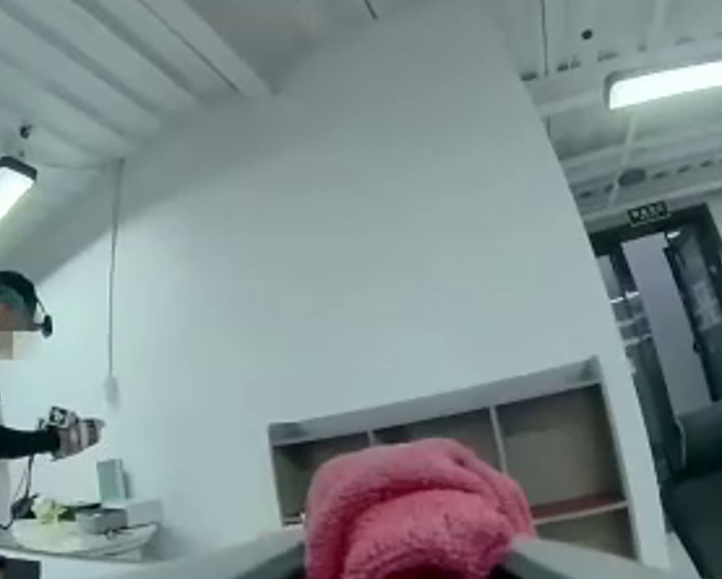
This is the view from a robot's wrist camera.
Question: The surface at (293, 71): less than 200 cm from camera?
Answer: Yes

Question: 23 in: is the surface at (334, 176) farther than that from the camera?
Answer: Yes

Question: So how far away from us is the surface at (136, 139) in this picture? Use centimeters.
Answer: 200.7 cm, roughly.

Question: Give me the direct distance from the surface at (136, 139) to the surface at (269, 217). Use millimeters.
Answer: I get 1183 mm.

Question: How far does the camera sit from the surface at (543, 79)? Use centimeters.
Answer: About 199.2 cm.

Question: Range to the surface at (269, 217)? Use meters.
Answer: Roughly 1.469 m from the viewpoint.

